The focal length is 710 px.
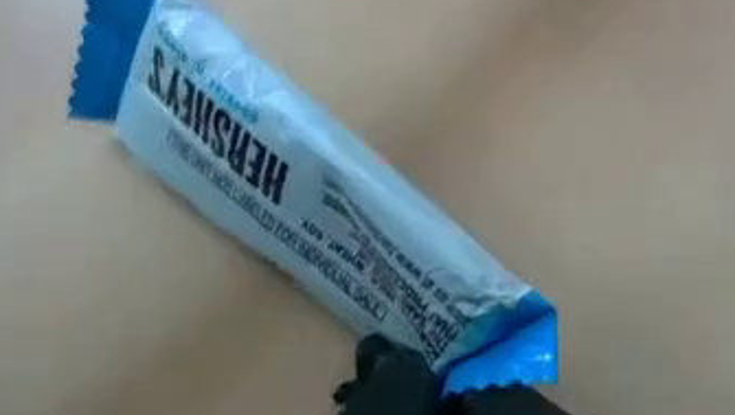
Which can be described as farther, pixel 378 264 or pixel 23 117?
pixel 23 117

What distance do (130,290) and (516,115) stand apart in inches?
2.78

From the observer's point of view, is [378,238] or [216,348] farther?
[216,348]

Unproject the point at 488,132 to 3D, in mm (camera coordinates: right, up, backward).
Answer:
(20, 12, -119)

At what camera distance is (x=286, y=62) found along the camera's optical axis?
12.6cm

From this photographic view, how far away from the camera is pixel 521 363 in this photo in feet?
0.278

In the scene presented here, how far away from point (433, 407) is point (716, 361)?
4.9 centimetres

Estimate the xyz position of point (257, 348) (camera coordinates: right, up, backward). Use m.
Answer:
(-0.018, -0.023, -0.113)

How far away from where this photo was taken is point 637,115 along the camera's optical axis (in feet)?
0.384

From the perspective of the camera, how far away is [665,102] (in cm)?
11.7

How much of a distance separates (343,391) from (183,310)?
0.030m

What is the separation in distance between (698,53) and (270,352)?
0.281ft

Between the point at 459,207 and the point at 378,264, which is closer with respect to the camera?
the point at 378,264

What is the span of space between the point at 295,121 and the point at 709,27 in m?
0.073

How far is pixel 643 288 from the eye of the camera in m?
0.109

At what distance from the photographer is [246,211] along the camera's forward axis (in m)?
0.106

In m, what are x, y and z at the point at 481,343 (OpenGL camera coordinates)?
(0.014, -0.017, -0.088)

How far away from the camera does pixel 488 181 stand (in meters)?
0.117

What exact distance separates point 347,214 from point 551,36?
0.173ft

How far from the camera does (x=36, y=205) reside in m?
0.124

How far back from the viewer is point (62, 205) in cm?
12.4
